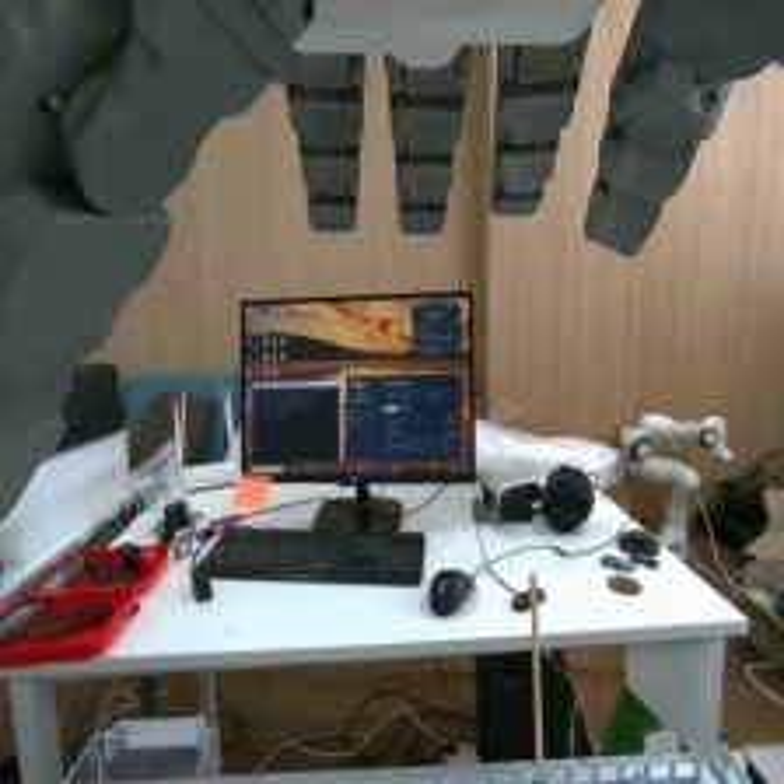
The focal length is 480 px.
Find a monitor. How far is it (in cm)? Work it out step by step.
Location: (344, 390)
Endpoints: (243, 405), (474, 405)
Size in pixels = 474 - 243 = 231 px
Actual size ~ 51.6 cm
Depth = focal length * actual size / size in pixels = 480 * 51.6 / 231 = 107.2 cm
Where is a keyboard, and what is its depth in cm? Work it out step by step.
Location: (239, 554)
Endpoints: (208, 554), (421, 560)
Size in pixels = sqrt((421 - 208)**2 + (560 - 554)**2) = 213 px
Actual size ~ 41.9 cm
Depth = focal length * actual size / size in pixels = 480 * 41.9 / 213 = 94.4 cm
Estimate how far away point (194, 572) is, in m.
0.86
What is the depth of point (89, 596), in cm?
80.0
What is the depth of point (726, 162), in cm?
256.0
